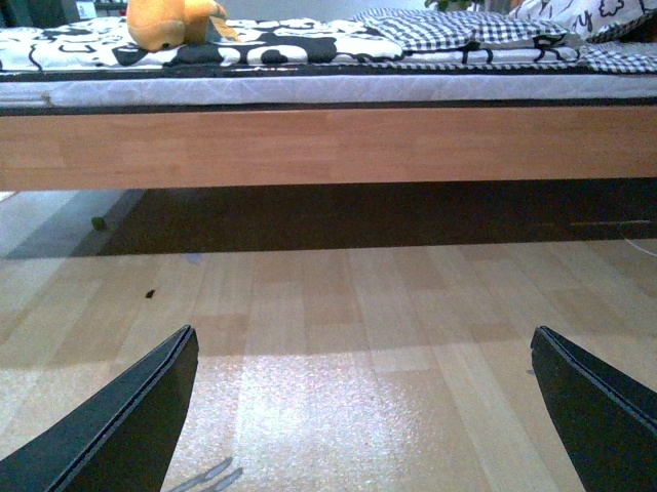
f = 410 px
<question>Which of these two is further from the camera: the spot at x=74, y=452, the spot at x=432, y=344?
1) the spot at x=432, y=344
2) the spot at x=74, y=452</question>
<answer>1)</answer>
<question>What's the z-distance of the spot at x=238, y=340 from the camera?
1) 3.11m
2) 1.66m
3) 0.47m
4) 0.89m</question>
<answer>4)</answer>
<question>Please report the distance between the lens and the spot at x=93, y=99.
1) 0.85m
2) 0.41m</question>
<answer>1)</answer>
